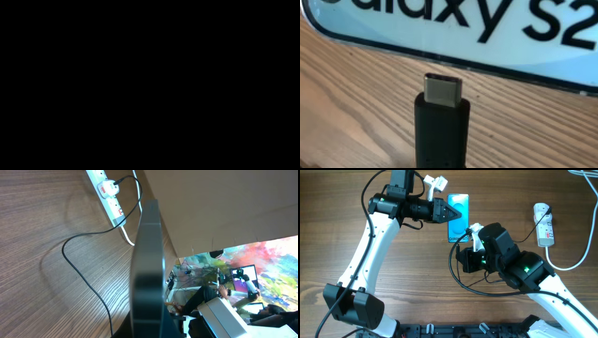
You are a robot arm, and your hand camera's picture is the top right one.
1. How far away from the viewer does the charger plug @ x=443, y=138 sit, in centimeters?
8.6 cm.
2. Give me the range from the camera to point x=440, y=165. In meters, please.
0.088 m.
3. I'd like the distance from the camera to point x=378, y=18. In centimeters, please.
6.6 cm.
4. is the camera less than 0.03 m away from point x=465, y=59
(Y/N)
N.
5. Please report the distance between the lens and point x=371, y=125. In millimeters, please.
441 mm.
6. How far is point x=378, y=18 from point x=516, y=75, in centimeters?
2.8 cm.
